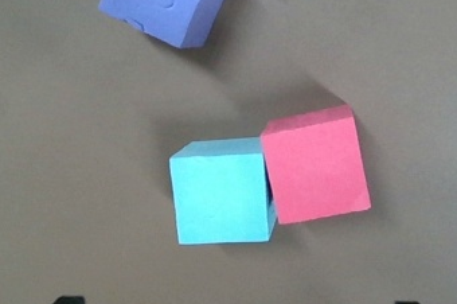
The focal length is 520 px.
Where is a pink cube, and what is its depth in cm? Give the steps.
Pixel: (312, 151)
Edge pixels: (269, 174), (360, 156)
Apparent size = sqrt((360 - 269)**2 + (174 - 156)**2) = 93 px
True size ~ 5.7 cm
Depth = focal length * true size / apparent size = 520 * 5.7 / 93 = 31.9 cm
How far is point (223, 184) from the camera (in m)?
0.33
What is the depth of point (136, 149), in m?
0.40
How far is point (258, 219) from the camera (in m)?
0.34
